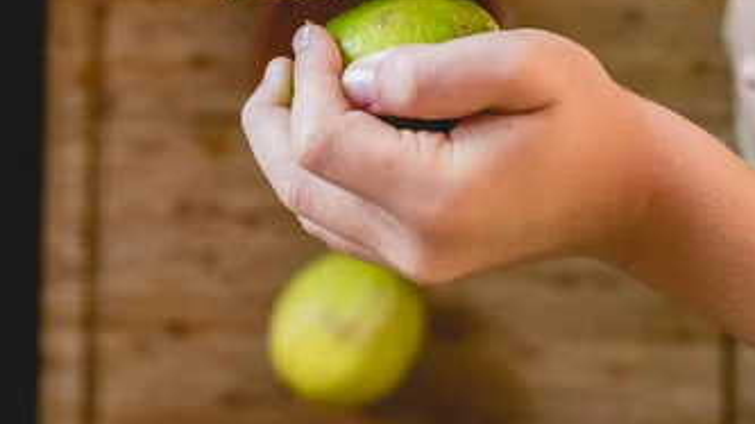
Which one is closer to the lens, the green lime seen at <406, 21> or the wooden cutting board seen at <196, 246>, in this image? the green lime
